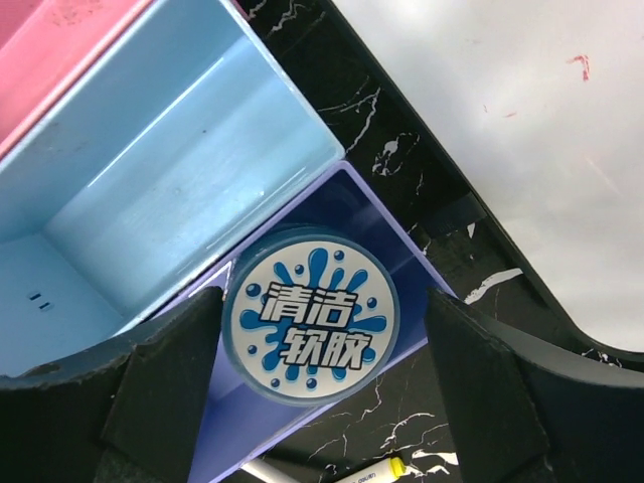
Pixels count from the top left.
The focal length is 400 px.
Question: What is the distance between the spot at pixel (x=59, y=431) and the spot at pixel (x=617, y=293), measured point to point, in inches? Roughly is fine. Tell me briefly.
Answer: Around 8 inches.

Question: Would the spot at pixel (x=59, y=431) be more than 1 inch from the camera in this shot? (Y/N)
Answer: Y.

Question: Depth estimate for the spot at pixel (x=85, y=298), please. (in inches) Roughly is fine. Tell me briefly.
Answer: 8 inches, roughly.

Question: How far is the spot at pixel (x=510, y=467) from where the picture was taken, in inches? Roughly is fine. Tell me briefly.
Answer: Maybe 3 inches.

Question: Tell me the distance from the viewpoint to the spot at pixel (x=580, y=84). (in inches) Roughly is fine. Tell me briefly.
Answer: That's 5 inches.

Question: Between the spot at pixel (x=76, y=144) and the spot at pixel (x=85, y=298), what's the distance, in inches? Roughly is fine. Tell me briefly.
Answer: Estimated: 4 inches.

